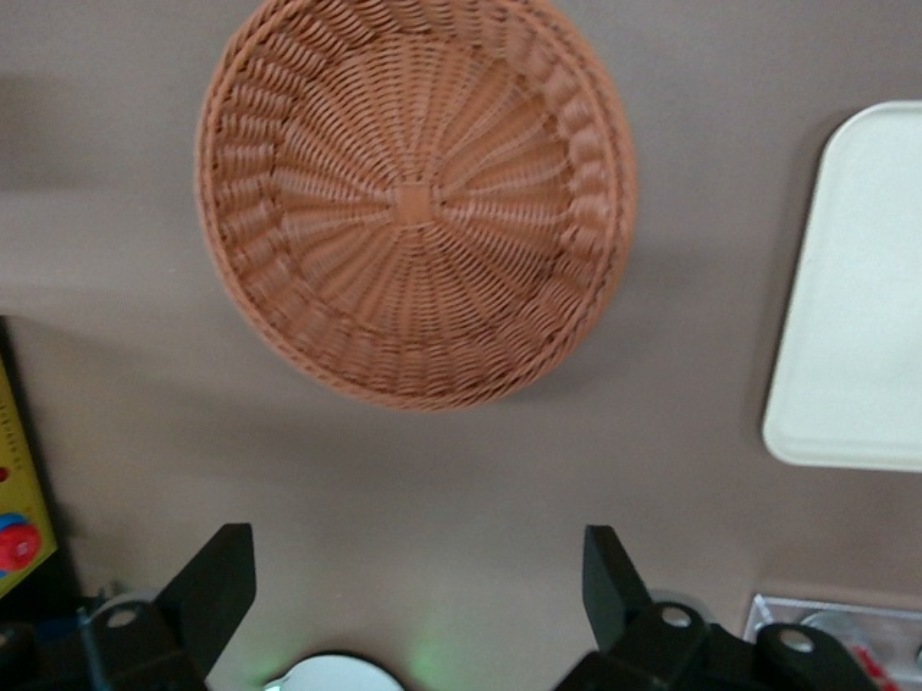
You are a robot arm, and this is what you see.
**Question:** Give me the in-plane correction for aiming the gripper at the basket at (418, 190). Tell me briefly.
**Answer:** Approximately 0.019 meters to the left and 0.127 meters up.

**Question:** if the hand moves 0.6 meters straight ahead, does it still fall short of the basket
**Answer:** No

